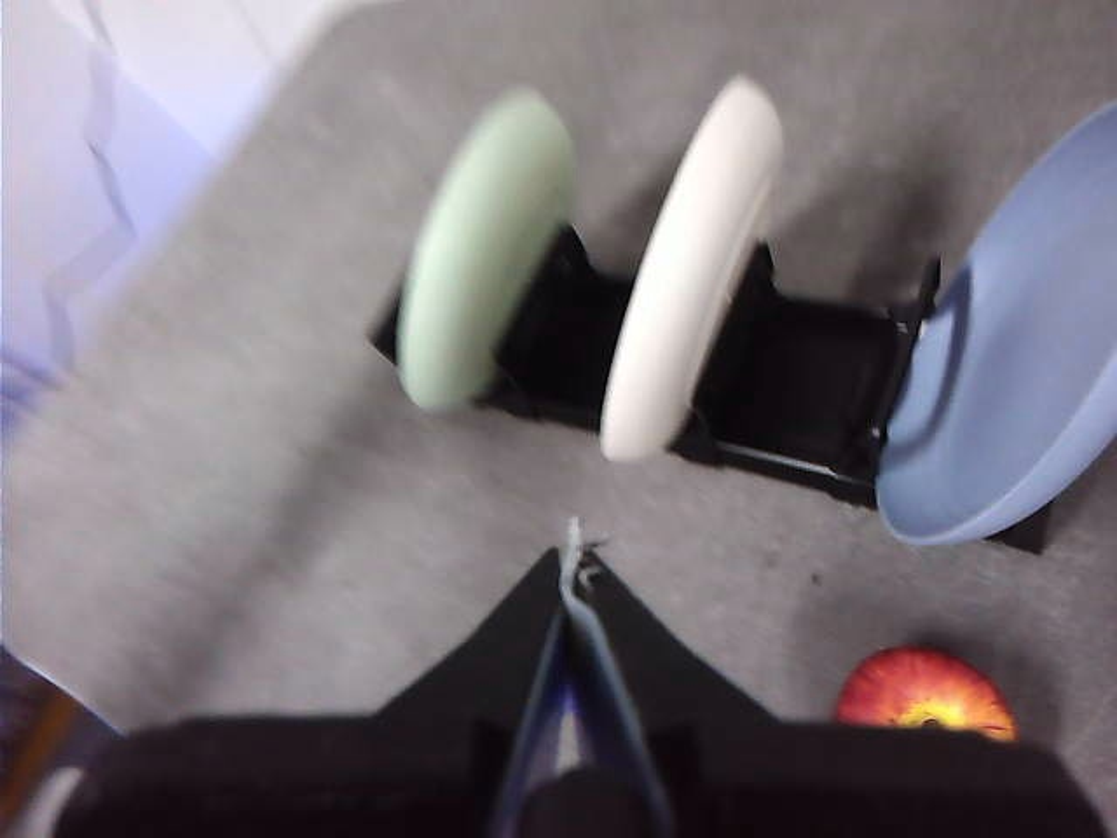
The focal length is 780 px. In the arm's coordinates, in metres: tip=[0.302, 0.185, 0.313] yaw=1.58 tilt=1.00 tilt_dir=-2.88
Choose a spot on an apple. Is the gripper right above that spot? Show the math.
Apple: at (910, 685)
Going straight down, the gripper lands at: (798, 804)
Error right in the image ≈ 0.056 m
Error up in the image ≈ 0.034 m
Image right, in the arm's axes = (cos(yaw), sin(yaw)) = (cos(1.58), sin(1.58)) = (-0.009, 1.000)
Image up, in the arm's axes = (-sin(yaw), cos(yaw)) = (-1.000, -0.009)
Move = error right × image right + error up × image up = 0.056 × (-0.009, 1.000) + 0.034 × (-1.000, -0.009) = (-0.035, 0.056) m
New position = tip + move = (0.302, 0.185) + (-0.035, 0.056) = (0.267, 0.241) m
Length of the move = √((-0.035)² + 0.056²) = 0.066 m
Lined up (within 0.02 m)? 0.066 ≥ 0.02, so no
